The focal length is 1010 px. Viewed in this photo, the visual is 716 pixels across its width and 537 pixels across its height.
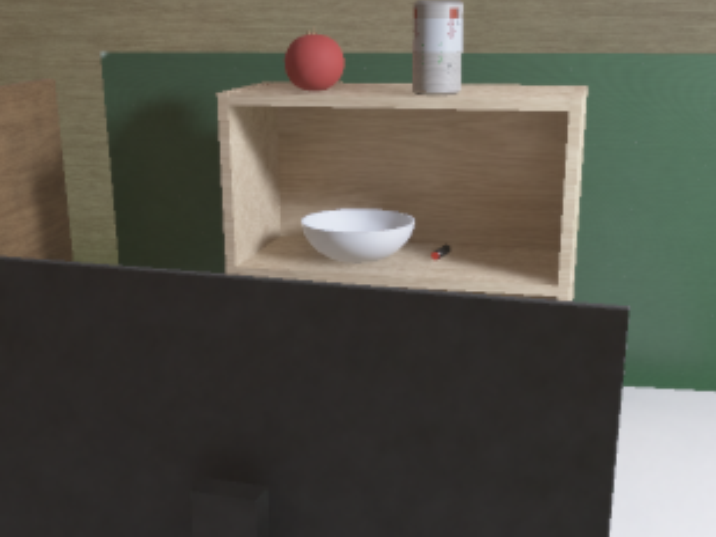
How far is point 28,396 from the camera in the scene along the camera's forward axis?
0.831 meters

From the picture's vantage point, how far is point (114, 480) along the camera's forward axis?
2.708 ft

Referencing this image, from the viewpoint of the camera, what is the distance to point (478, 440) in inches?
28.21

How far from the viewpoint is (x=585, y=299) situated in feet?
5.943

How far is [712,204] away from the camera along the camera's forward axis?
173.3cm

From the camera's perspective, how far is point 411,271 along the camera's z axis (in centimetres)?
147.5

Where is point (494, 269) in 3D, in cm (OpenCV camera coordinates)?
(20.0, 0.2, 148.5)

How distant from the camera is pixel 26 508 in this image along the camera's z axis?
86.2 centimetres

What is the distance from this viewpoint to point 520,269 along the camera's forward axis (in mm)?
1484

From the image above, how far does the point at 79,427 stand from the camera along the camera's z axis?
82.3cm
